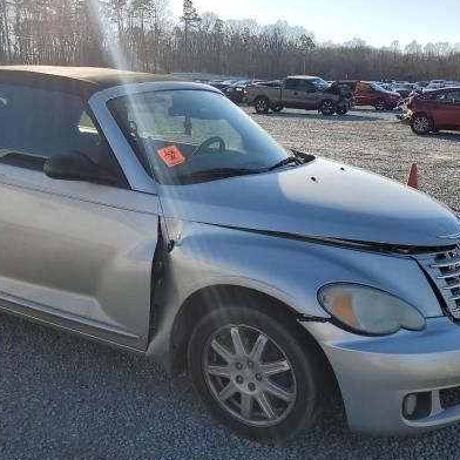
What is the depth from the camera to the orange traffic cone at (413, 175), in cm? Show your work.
Opposite edges: (412, 162), (412, 187)
Physical size across the view ≈ 34.3 cm
Size in pixels = 187 - 162 = 25 px
Focal length ≈ 590 px
Distance from the camera = focal length · physical size / size in pixels = 590 · 34.3 / 25 = 809.5 cm
